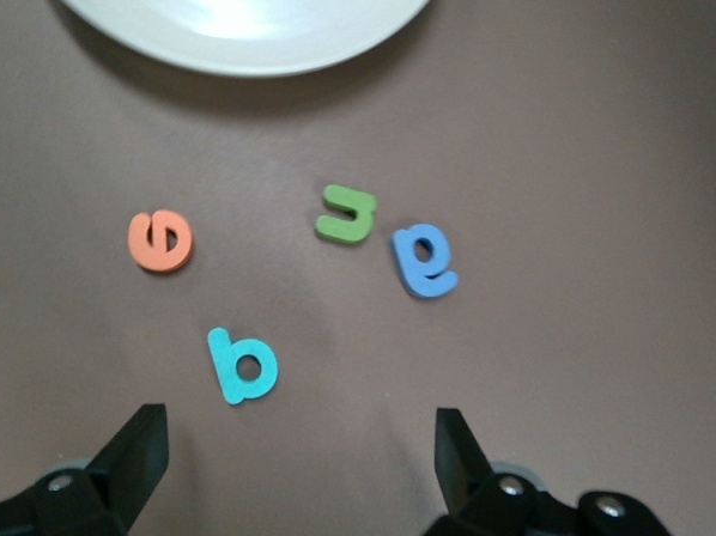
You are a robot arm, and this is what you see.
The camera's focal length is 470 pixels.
Turned upside down by a half turn, would the image show the beige plate near (249,10) in its right half? yes
Is the right half of the image free of the orange round letter? yes
